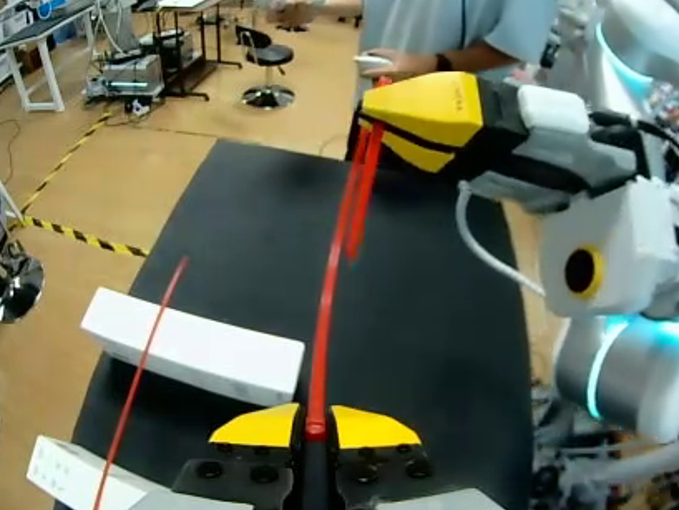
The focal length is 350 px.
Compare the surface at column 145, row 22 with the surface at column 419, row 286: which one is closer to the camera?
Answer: The surface at column 419, row 286.
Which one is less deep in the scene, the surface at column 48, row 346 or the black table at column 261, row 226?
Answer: The black table at column 261, row 226.
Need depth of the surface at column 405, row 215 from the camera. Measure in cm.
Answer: 69.3 cm.
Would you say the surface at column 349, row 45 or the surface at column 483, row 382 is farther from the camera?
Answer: The surface at column 349, row 45.
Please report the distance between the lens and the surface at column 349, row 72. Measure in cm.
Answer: 278.2 cm.
